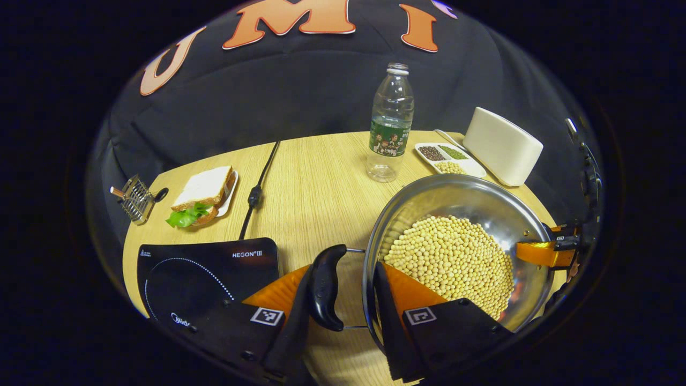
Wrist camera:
- the light wooden table at pixel 316,182 z-depth (centimeters): 26.8
- the spot at 356,221 range from camera (centimeters): 21.2
- the spot at 386,155 z distance from camera (centimeters): 23.7
- the round stainless-steel pot at pixel 476,199 distance to camera (centimeters): 18.5
- camera-nearest of the spot at 296,74 and the spot at 290,286: spot at 290,286
- the light wooden table at pixel 316,182 ↔ the round stainless-steel pot at pixel 476,199 distance (centimeters): 24.5
- the spot at 352,120 minus the spot at 359,148 depth (centimeters): 11.4
- lens-to-spot at 464,217 distance (centimeters): 19.9
